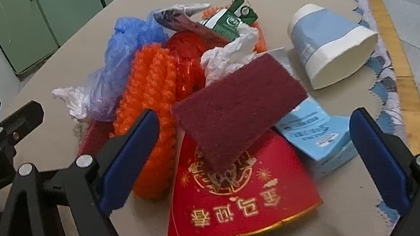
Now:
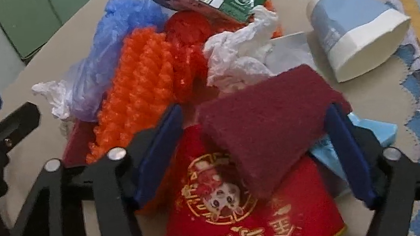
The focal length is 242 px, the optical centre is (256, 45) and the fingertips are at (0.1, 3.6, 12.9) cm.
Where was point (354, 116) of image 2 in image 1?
[326, 114]
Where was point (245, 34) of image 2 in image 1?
[233, 46]
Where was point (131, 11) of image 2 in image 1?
[139, 30]
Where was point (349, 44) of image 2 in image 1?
[322, 57]
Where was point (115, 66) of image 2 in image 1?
[128, 75]
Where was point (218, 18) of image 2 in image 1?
[212, 38]
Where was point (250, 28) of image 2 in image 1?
[237, 41]
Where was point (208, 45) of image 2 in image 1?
[204, 58]
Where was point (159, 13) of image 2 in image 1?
[161, 33]
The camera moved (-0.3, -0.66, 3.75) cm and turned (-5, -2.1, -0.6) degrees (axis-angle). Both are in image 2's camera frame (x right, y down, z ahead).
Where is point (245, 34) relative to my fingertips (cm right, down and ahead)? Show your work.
In image 1: (233, 46)
Lens distortion: small
Without the rotation = (233, 46) rotated by (5, 2.1, 0.6) degrees = (242, 25)
Shift in y = 25 - 34 = -9 px, too small to triangulate
Depth by eye ≈ 14.2 cm
Right of the camera = (x - centre x) · depth / focal length = (245 - 256) · 14.2 / 242 = -0.6 cm
Down from the camera = (y - centre y) · depth / focal length = (34 - 45) · 14.2 / 242 = -0.6 cm
Offset = (right, down, depth) - fingertips = (-0.6, -0.6, 14.2) - (0.1, 3.6, 12.9) = (-0.7, -4.2, 1.3) cm
Between the fingers? no
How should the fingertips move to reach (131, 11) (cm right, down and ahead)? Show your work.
In image 1: (139, 30)
Lens distortion: large, but it mostly cancels out here
Without the rotation = (139, 30) rotated by (5, 2.1, 0.6) degrees = (149, 8)
Shift in x = 149 - 131 = 18 px
Pixels from centre = 149 - 256 = -107 px
Depth = (focal length · move right - pixels from centre · move ahead) / shift = (242 · (-0.3) - (-107) · 3.75) / 18 = (-72.6 - (-401.25)) / 18 = 328.65 / 18 = 18.3 cm
Right of the camera ≈ -10.5 cm
Down from the camera ≈ -2.8 cm
Offset = (right, down, depth) - fingertips = (-10.5, -2.8, 18.3) - (0.1, 3.6, 12.9) = (-10.6, -6.4, 5.4) cm
Between the fingers? no
